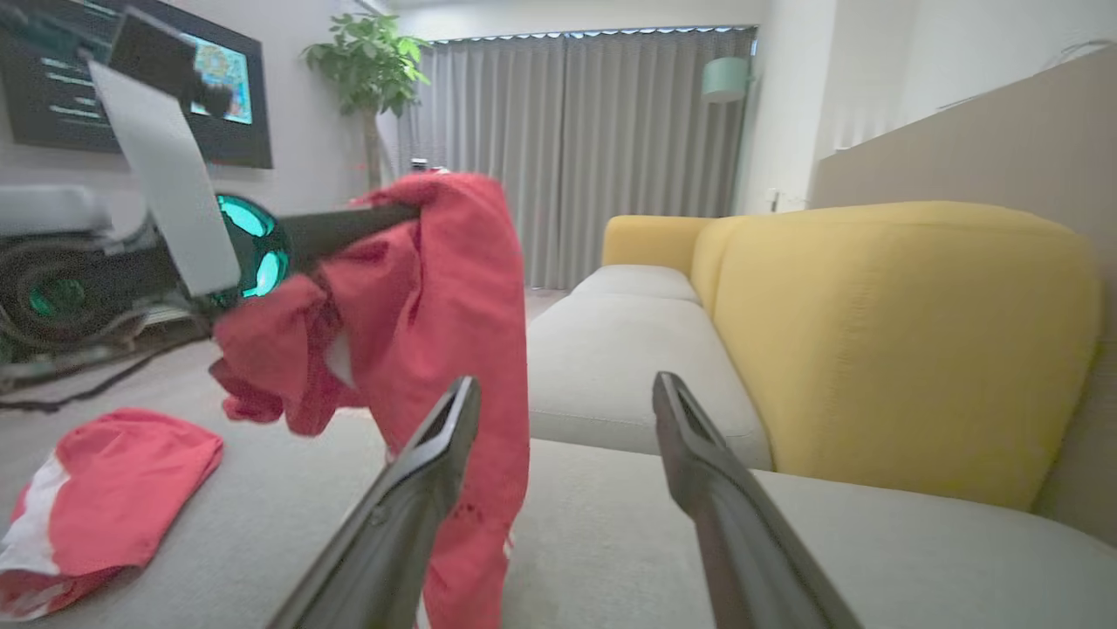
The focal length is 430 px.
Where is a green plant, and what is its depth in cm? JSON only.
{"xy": [370, 58], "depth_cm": 298.0}
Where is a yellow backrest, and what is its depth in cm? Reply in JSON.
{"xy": [909, 311], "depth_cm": 50.1}
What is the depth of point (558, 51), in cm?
354.5
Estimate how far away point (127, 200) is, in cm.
197.8
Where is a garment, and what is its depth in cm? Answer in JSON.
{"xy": [421, 289], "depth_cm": 23.4}
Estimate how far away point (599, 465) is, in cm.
47.0
